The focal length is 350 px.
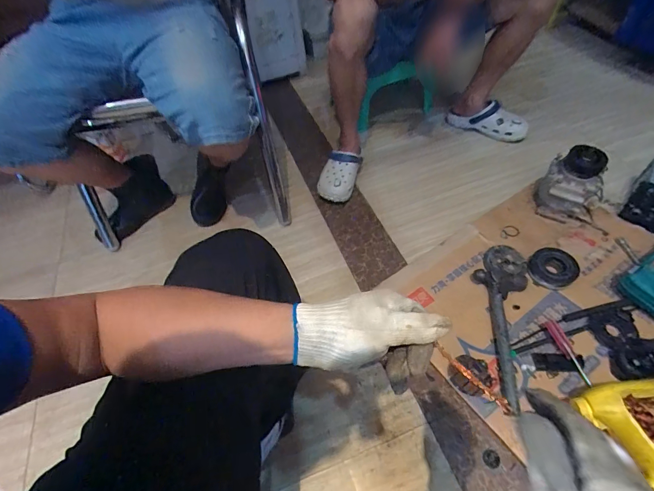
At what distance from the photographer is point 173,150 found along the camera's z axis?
44.75 inches

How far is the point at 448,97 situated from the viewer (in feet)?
4.488

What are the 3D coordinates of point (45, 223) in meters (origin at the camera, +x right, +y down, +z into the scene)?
(-0.878, -0.070, 1.086)

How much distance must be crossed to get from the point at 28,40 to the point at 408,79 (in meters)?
1.105

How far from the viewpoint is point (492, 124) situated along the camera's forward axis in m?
1.262

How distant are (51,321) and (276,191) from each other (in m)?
0.851

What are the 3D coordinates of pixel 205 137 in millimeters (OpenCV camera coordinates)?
(-232, -206, 667)

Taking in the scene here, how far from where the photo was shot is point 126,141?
1196 mm

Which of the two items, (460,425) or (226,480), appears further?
(460,425)

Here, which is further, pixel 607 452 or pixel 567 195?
pixel 567 195

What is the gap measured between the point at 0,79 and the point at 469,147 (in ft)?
4.241

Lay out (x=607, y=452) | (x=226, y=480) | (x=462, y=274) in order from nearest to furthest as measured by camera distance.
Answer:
(x=607, y=452) < (x=226, y=480) < (x=462, y=274)

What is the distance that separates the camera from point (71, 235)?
1.061 m

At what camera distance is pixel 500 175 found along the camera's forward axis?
1142mm

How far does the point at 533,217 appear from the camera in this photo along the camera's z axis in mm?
1007

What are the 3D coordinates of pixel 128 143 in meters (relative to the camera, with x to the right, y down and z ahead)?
(-0.682, -0.351, 1.197)

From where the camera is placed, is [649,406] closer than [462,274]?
Yes

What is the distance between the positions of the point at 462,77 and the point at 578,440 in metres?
1.349

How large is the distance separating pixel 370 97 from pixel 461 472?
1206 mm

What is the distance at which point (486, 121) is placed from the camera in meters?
1.261

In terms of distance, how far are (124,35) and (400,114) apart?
101.8 centimetres

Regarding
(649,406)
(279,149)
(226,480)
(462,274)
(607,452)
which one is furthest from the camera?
(279,149)

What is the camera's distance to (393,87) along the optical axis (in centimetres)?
131.2
